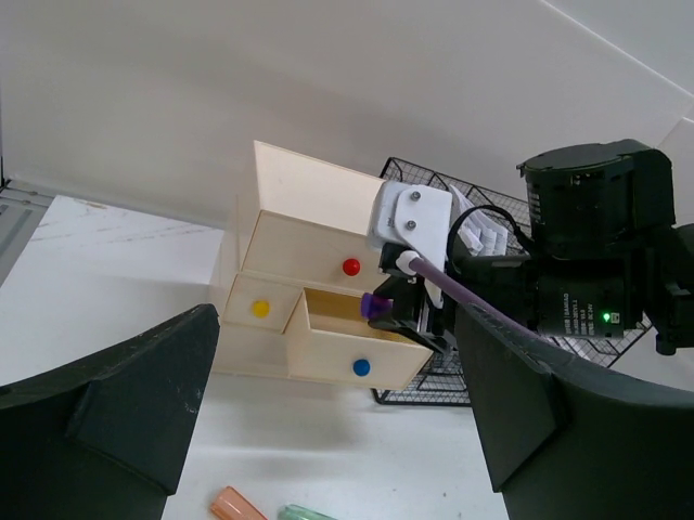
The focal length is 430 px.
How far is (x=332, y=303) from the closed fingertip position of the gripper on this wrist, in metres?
0.383

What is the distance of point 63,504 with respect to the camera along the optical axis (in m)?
0.073

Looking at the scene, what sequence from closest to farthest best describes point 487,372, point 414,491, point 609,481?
1. point 609,481
2. point 487,372
3. point 414,491

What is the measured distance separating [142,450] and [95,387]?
2.5cm

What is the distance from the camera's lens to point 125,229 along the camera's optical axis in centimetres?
66.1

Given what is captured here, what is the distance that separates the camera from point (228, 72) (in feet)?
2.099

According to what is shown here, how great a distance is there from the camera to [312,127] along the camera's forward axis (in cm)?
72.0

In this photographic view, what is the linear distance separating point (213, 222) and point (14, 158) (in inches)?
12.15

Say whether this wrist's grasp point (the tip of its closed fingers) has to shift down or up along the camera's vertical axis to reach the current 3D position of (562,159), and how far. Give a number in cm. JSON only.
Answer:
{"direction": "up", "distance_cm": 7.7}

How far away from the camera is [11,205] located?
0.623m

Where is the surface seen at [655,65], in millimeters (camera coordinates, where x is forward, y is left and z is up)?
(790, -575, 378)

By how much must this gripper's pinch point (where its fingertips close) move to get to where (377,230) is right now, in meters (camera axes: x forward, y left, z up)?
(0.093, -0.022, 0.037)

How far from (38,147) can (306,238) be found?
1.678ft

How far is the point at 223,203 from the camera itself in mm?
769

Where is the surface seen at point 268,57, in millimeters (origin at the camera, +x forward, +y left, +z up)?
(639, 124, 316)

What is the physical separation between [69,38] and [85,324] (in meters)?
0.392

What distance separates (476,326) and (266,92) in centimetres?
64.3

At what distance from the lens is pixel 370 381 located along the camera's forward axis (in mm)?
487

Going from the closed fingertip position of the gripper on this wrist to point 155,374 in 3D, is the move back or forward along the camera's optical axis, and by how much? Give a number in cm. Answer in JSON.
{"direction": "back", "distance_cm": 4.7}

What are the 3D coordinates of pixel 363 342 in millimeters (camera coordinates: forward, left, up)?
(446, -14, -80)

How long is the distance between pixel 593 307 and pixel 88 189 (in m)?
0.747

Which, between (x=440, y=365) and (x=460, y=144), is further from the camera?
(x=460, y=144)

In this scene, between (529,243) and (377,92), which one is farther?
(377,92)

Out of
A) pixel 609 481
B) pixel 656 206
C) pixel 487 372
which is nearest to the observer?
pixel 609 481

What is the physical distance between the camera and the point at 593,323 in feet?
0.832

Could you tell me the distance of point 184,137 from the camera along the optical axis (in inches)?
26.94

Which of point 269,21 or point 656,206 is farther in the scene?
point 269,21
